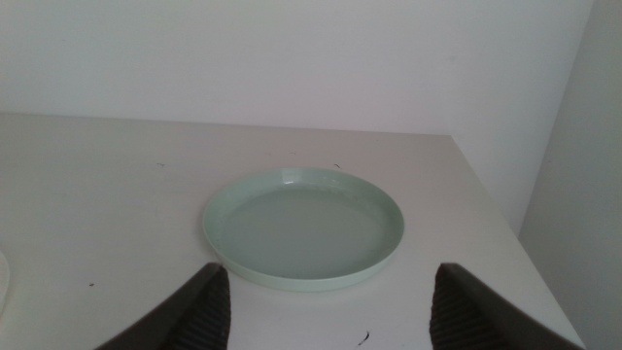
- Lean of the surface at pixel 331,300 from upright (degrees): 90
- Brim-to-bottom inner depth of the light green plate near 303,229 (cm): 1.7
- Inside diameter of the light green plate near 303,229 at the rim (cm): 18.0
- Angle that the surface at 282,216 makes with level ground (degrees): 1
